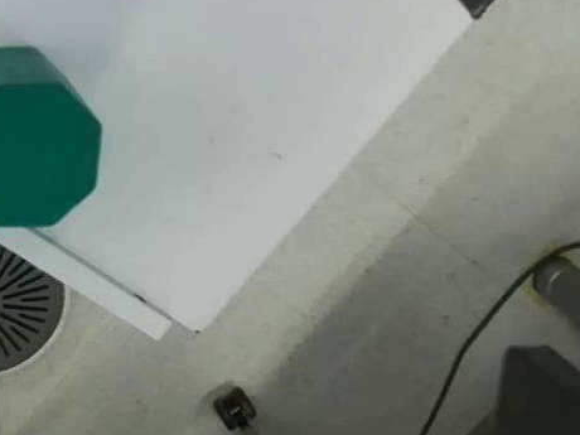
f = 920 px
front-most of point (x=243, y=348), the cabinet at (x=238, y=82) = cabinet at (x=238, y=82)
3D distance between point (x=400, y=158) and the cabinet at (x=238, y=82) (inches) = 41.6
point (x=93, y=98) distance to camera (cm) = 26.6
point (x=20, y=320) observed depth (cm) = 116.6
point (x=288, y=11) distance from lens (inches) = 10.9
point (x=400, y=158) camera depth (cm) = 132.4
